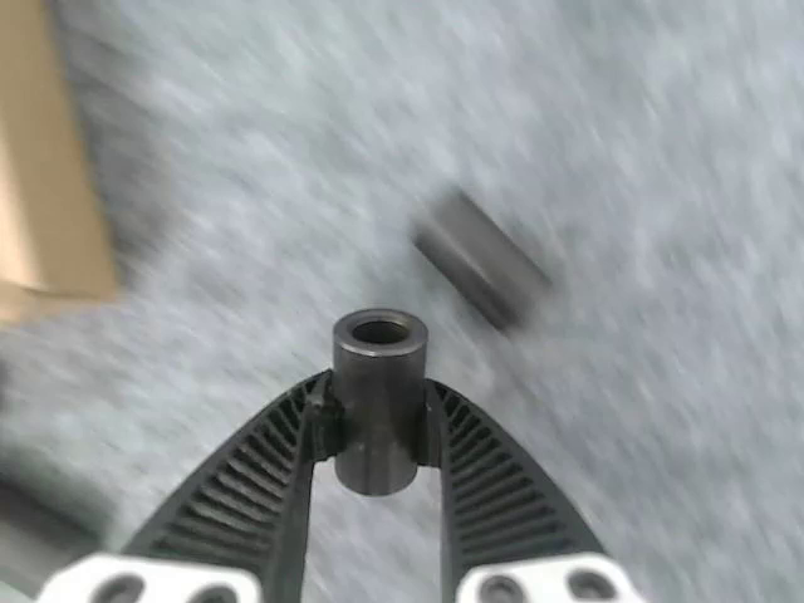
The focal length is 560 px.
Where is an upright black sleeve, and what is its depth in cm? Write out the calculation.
Pixel: (378, 402)
Edge pixels: (379, 308), (381, 495)
Apparent size = sqrt((381 - 379)^2 + (495 - 308)^2) = 187 px
Real size ≈ 4.0 cm
Depth = focal length * real size / apparent size = 560 * 4.0 / 187 = 12.0 cm
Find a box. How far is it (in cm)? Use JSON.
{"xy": [50, 189], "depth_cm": 13.5}
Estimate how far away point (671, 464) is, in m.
0.15
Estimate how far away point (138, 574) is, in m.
0.07
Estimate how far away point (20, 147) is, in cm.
12.7
